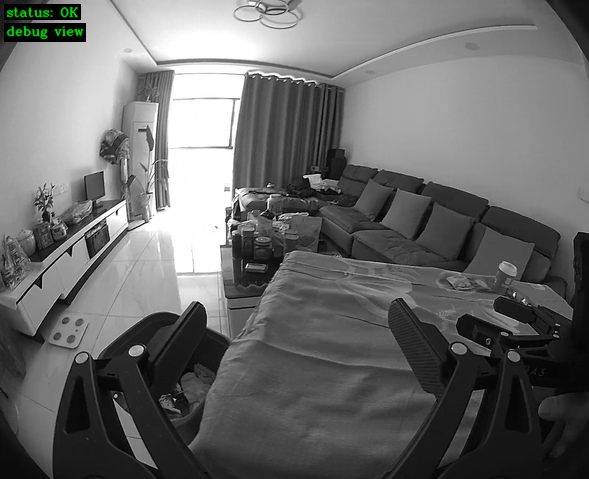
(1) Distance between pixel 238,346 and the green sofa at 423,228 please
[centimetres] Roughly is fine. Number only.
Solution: 189
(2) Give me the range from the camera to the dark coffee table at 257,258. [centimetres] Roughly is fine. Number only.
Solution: 110
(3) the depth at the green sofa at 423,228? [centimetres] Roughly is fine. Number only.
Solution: 172
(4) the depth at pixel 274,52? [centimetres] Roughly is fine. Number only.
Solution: 226
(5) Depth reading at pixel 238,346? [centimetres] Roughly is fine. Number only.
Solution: 25
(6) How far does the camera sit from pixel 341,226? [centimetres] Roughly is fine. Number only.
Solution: 204
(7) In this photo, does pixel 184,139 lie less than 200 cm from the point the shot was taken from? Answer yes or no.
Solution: No.
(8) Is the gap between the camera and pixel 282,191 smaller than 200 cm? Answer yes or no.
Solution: No.
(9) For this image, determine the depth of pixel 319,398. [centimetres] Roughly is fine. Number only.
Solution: 18
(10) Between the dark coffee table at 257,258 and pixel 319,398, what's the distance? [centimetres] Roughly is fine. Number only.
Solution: 94
